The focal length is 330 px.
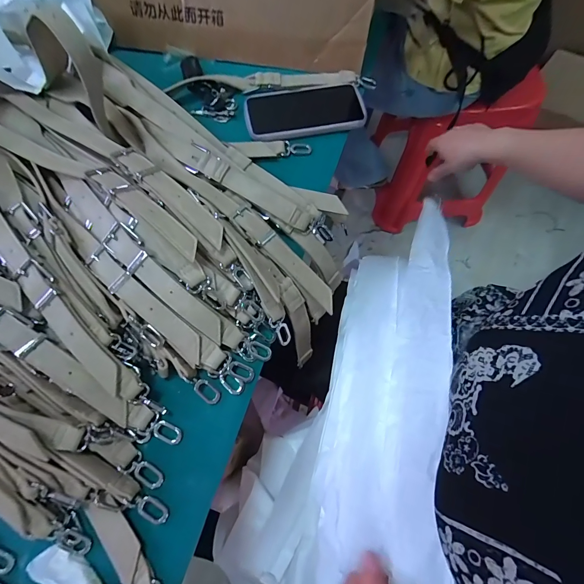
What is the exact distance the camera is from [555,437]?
320 millimetres

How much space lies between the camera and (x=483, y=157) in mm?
461

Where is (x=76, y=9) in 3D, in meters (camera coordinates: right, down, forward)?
(-0.296, -0.389, 0.451)

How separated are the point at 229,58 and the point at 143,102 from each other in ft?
0.645

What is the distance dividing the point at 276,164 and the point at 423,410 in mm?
360

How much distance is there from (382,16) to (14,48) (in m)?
0.586

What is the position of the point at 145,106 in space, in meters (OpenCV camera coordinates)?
(-0.194, -0.247, 0.435)

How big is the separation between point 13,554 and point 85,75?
1.565 feet

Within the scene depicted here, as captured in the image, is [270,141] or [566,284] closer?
[566,284]

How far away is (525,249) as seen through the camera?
1294 millimetres

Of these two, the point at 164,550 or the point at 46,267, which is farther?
the point at 46,267

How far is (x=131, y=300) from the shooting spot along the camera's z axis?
337 mm

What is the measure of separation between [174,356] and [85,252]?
0.152 meters

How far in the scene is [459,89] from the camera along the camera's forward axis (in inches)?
27.86

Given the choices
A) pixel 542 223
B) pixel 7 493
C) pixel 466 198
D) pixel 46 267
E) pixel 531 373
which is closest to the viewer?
pixel 531 373

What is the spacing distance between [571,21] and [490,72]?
53.3cm

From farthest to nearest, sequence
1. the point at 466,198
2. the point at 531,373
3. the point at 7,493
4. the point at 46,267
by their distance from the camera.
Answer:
1. the point at 466,198
2. the point at 46,267
3. the point at 7,493
4. the point at 531,373

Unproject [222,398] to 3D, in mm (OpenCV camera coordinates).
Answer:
(-73, 112, 346)

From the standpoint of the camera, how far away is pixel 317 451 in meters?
0.385

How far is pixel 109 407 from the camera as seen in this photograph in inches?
12.63

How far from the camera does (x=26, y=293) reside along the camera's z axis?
0.330m

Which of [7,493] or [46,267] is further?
[46,267]

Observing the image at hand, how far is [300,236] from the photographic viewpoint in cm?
40.6
